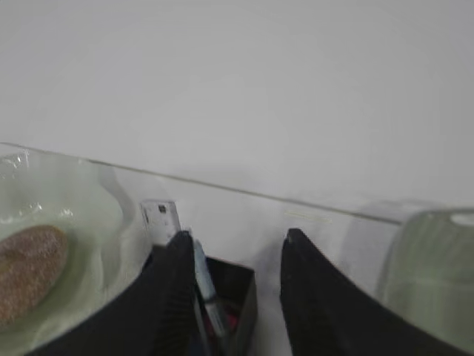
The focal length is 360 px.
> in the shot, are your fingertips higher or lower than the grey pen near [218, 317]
higher
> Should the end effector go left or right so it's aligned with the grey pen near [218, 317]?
left
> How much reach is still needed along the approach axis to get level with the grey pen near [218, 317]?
approximately 3.1 in
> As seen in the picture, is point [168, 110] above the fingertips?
yes
